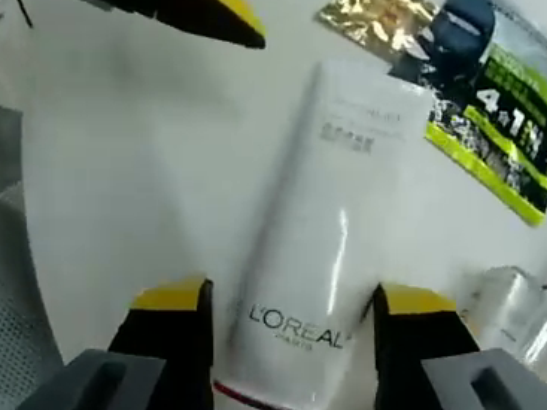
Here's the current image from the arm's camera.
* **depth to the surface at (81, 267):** 13.8 cm
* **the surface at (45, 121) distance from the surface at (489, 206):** 26.0 cm
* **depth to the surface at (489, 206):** 13.2 cm
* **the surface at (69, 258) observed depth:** 13.9 cm
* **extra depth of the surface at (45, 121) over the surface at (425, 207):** 2.4 cm
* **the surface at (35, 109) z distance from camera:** 16.1 cm
